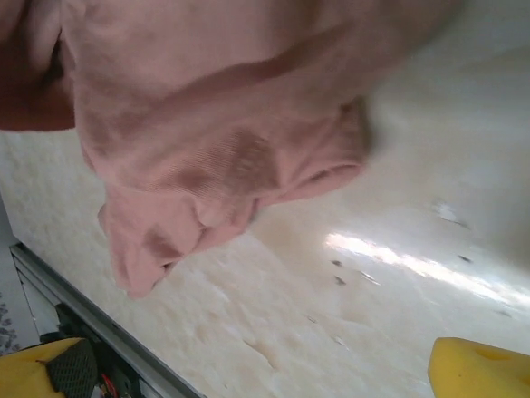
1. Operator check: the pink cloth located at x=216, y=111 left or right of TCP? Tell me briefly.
I'd say left.
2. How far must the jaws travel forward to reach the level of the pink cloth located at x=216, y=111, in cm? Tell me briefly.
Still 5.7cm.
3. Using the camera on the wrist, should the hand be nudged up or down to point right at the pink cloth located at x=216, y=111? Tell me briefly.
Shift up.
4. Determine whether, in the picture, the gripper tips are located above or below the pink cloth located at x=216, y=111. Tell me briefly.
In the picture, the gripper tips are below the pink cloth located at x=216, y=111.
